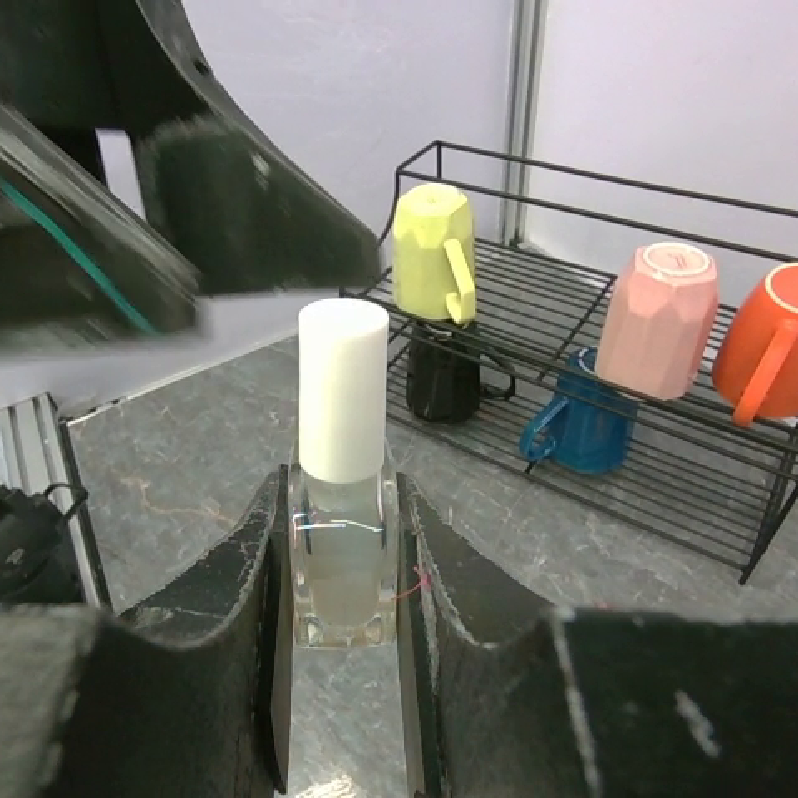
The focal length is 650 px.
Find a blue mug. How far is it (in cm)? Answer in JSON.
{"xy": [584, 428], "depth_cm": 61.8}
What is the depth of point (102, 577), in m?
0.63
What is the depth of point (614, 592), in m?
0.57
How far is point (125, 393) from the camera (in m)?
0.86
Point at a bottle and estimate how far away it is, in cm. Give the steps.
Pixel: (344, 481)
Edges: (333, 300), (349, 645)
Apparent span = √((349 − 333)² + (645 − 300)²) = 345 px
Real span ≈ 6.7 cm
Distance from the camera = focal length × real span ÷ apparent span = 650 × 6.7 ÷ 345 = 12.6 cm
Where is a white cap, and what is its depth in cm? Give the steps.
Pixel: (339, 331)
Edges: (344, 298), (344, 482)
Apparent span = 482 − 298 = 184 px
Real span ≈ 3.3 cm
Distance from the camera = focal length × real span ÷ apparent span = 650 × 3.3 ÷ 184 = 11.7 cm
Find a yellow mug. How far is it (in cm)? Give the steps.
Pixel: (433, 215)
Edges: (433, 183), (433, 320)
Apparent span = 320 − 183 = 137 px
Real span ≈ 12.7 cm
Distance from the camera = focal length × real span ÷ apparent span = 650 × 12.7 ÷ 137 = 60.3 cm
